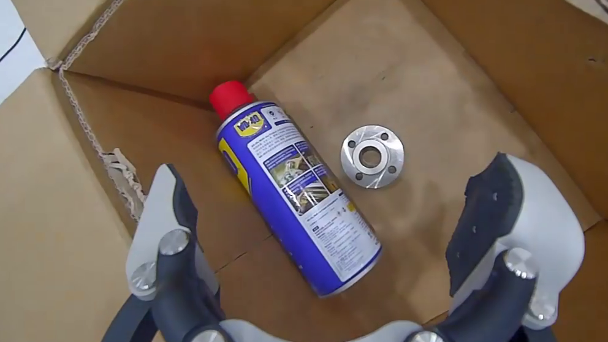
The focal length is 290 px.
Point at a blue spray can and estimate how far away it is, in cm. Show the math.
Position in the image: (295, 195)
Endpoints: (219, 85), (357, 280)
Size in the image = √((357 − 219)² + (280 − 85)²) = 239 px
True size ≈ 19.3 cm
Distance = focal length × true size ÷ size in the image = 290 × 19.3 ÷ 239 = 23.4 cm
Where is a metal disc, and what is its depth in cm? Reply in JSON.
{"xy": [374, 157], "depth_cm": 26.4}
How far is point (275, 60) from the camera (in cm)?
28.8
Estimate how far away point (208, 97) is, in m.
0.280
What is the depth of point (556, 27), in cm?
13.4
